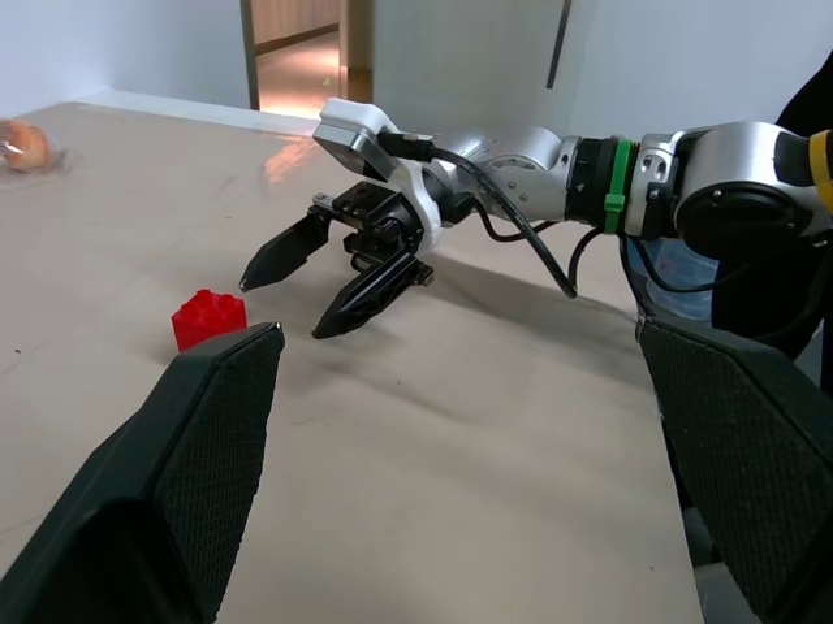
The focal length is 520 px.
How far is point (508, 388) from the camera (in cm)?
31.9
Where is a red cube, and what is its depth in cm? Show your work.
Pixel: (212, 315)
Edges: (173, 327), (243, 301)
Apparent size = sqrt((243 - 173)**2 + (327 - 301)**2) = 75 px
Physical size ~ 4.1 cm
Distance = focal length * physical size / apparent size = 520 * 4.1 / 75 = 28.4 cm
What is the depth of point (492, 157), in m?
0.345
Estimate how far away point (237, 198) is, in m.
0.508
